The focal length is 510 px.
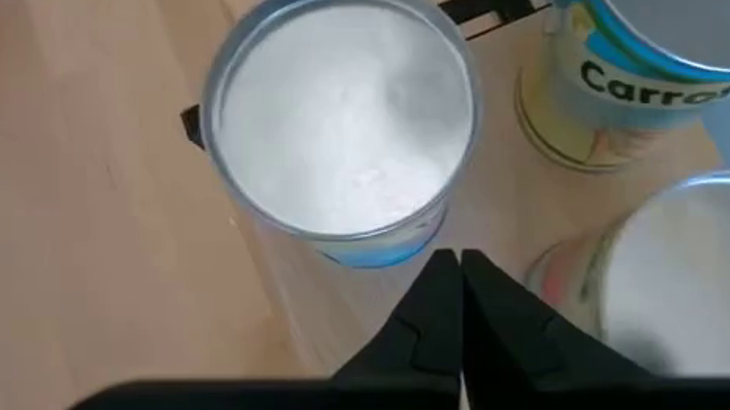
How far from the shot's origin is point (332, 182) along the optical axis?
0.393ft

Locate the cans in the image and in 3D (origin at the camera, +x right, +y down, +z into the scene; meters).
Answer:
(342,113), at (-0.005, -0.022, 0.122)

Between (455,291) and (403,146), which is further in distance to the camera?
(403,146)

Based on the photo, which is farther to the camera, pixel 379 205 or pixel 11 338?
pixel 11 338

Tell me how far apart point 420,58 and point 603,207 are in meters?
0.124

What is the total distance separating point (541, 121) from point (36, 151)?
0.378 m

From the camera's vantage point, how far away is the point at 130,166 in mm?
391

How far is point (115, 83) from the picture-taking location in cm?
40.7

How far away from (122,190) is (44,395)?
0.482 ft

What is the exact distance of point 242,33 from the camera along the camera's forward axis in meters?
0.128

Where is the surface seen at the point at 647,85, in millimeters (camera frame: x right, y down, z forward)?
(77, -32, 130)

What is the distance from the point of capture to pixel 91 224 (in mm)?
385

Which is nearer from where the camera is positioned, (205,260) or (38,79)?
(205,260)

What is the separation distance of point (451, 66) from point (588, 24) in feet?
0.142

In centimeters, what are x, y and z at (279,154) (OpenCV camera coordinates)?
(-2.0, -1.2, 12.3)

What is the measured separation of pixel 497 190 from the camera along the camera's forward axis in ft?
0.688

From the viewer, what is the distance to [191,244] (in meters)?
0.374

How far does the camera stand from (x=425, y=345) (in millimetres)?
67
